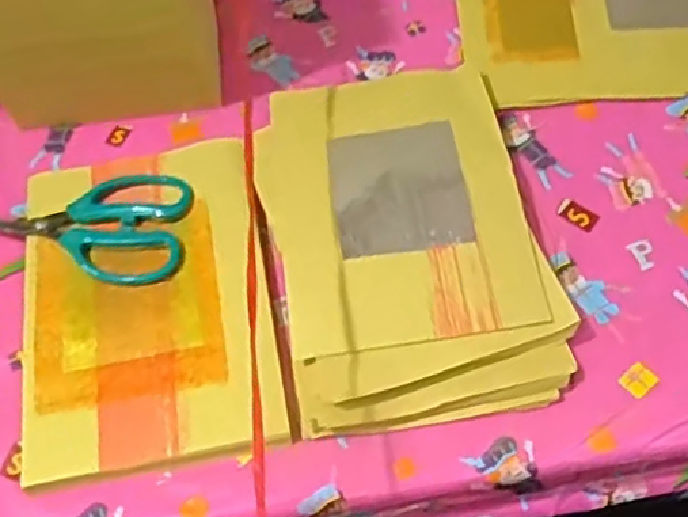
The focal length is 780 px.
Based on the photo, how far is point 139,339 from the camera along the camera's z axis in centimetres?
51.4

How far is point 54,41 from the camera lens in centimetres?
57.5

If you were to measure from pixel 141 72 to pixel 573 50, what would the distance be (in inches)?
13.52

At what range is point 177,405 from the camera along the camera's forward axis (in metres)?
0.49

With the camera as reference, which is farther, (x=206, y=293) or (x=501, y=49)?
(x=501, y=49)

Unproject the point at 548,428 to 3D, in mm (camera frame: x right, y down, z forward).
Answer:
(126, 105, 479)

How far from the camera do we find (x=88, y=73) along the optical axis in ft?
1.97

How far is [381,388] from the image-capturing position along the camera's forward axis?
473mm

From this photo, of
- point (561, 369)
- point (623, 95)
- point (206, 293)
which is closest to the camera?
point (561, 369)

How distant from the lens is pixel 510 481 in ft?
1.54

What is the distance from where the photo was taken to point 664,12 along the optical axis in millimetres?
655

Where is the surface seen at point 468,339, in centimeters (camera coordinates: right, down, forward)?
(7.7, 5.0, 48.2)

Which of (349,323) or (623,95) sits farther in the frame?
(623,95)

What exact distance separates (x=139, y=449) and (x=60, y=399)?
6.2 centimetres

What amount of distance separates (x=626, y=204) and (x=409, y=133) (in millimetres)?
165

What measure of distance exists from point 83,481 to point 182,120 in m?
0.29

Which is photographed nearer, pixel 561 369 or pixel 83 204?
pixel 561 369

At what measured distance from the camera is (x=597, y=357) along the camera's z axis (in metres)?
0.50

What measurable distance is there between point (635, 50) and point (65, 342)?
1.584 feet

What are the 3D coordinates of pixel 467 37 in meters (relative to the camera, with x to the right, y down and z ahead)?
(0.103, -0.184, 0.654)

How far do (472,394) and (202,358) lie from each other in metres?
0.17

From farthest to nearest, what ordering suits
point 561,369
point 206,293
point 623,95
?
point 623,95 > point 206,293 > point 561,369

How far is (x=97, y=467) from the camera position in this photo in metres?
0.48
